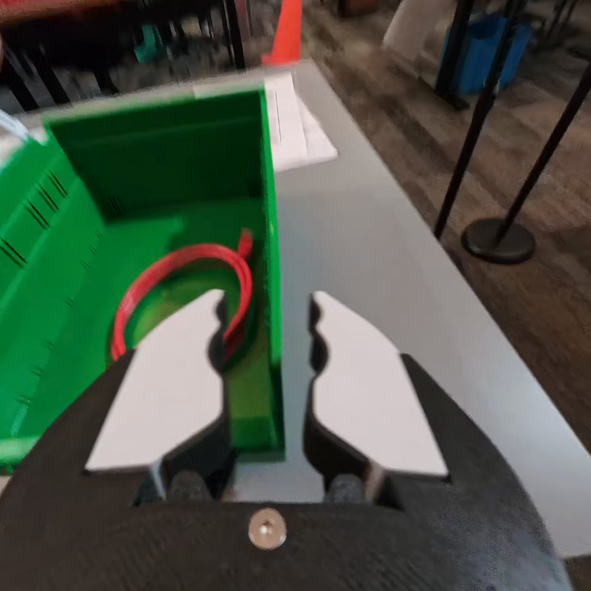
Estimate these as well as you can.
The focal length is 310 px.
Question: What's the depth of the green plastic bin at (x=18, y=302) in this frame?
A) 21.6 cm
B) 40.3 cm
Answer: A) 21.6 cm

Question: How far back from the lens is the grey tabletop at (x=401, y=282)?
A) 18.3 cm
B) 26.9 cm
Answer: B) 26.9 cm

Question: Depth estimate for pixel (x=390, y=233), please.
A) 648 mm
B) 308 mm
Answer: B) 308 mm

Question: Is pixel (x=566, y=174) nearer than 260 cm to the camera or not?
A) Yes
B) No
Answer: A) Yes

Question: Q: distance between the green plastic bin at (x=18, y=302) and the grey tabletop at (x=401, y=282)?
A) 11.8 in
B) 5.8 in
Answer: A) 11.8 in

